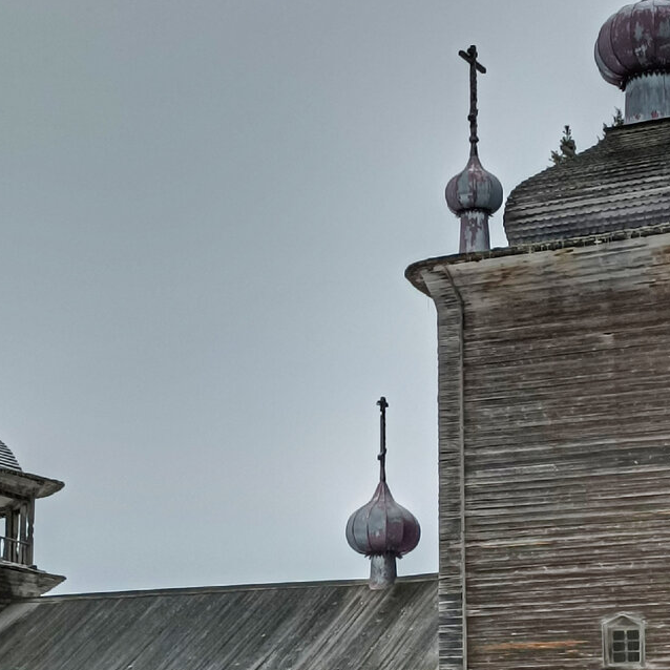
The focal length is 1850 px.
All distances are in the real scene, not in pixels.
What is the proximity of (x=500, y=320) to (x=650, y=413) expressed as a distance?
293 centimetres

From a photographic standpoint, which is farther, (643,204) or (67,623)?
(67,623)

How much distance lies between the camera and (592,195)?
2930 cm

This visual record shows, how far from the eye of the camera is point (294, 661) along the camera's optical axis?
31151 mm

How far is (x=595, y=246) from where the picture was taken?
28.2 meters

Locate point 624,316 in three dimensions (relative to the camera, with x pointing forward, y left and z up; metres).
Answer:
(28.17, -4.39, 0.28)

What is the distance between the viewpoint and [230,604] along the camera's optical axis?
34.1m

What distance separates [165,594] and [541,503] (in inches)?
390

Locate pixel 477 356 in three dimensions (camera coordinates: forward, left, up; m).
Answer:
(29.14, -2.24, -0.34)

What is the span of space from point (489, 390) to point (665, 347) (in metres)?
2.85

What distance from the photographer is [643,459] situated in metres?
27.5

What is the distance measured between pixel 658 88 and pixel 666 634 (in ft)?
30.2

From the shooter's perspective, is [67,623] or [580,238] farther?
[67,623]

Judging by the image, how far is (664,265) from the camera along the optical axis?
91.9 ft

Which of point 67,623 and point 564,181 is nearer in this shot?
point 564,181

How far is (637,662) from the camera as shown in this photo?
26832mm

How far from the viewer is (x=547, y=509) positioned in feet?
91.7

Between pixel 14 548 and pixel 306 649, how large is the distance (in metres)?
8.42

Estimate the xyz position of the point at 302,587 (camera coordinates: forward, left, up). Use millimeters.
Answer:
(34028, 592, -4655)

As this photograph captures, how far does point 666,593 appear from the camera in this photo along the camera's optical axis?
1058 inches

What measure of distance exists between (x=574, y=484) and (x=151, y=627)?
386 inches
